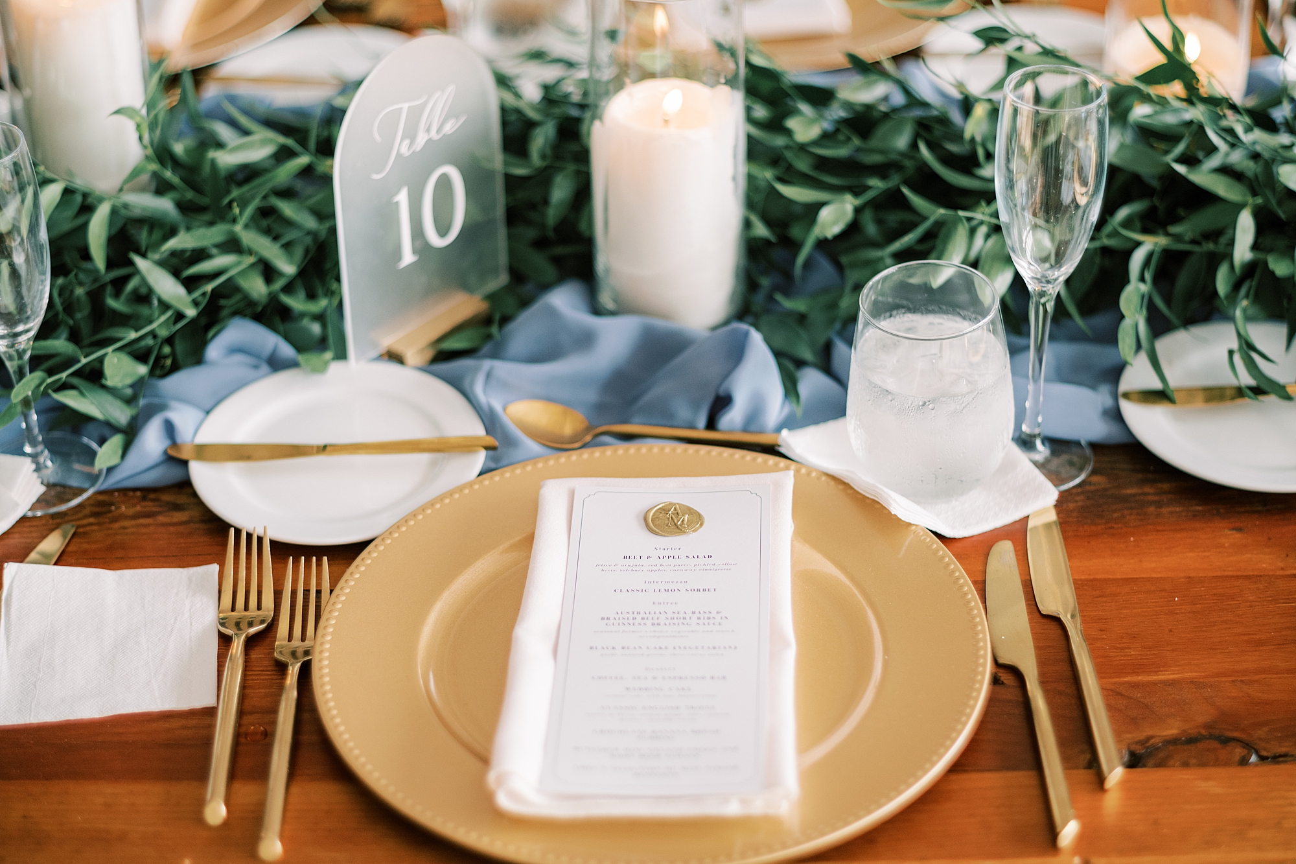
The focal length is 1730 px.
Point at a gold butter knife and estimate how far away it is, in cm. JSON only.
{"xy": [326, 448], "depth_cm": 99.9}
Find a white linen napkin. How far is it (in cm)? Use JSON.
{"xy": [542, 653], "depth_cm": 82.8}
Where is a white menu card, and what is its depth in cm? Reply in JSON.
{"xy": [652, 653], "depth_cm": 82.6}
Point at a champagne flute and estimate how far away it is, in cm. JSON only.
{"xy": [1048, 218], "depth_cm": 92.2}
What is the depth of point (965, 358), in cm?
88.9
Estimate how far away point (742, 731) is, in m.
0.781
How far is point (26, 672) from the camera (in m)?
0.857
